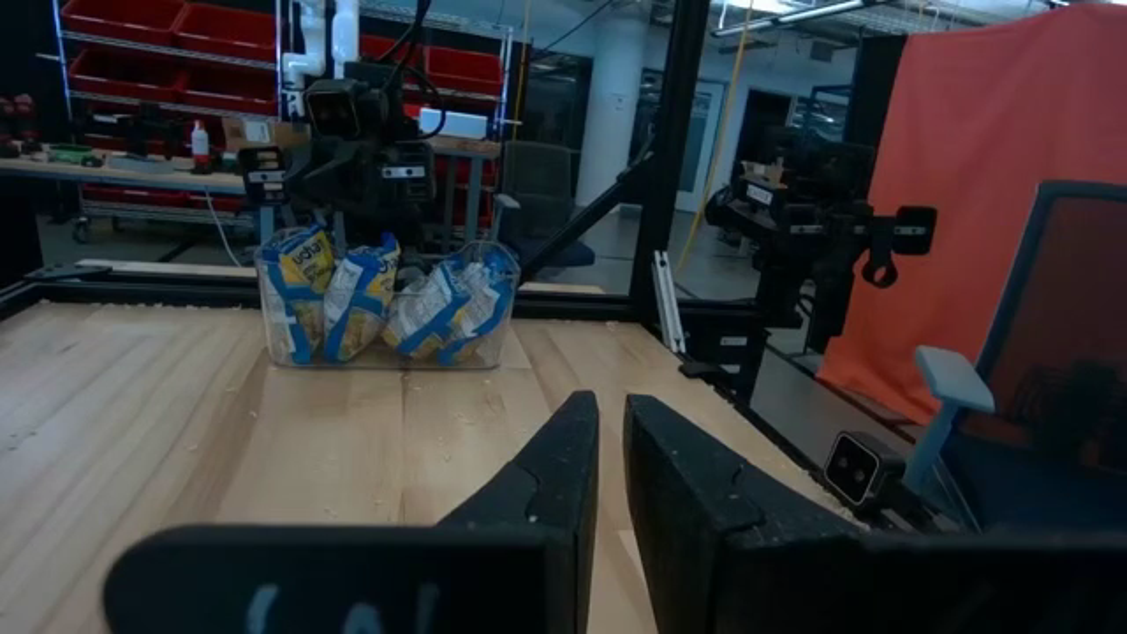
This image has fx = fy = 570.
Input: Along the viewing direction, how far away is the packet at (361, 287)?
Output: 53.1 centimeters
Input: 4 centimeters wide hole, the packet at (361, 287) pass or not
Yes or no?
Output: no
